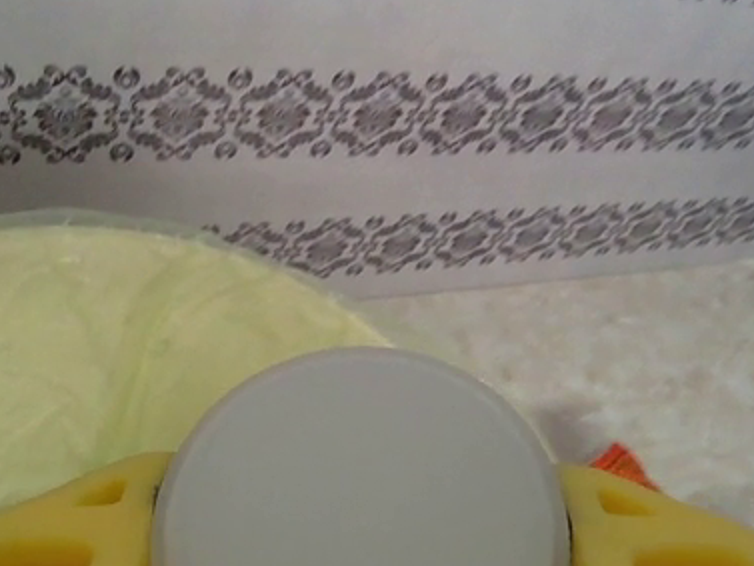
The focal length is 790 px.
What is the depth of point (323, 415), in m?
0.08
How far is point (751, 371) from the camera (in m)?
0.71
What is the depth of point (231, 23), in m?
0.40
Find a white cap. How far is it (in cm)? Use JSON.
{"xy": [361, 515], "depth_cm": 7.3}
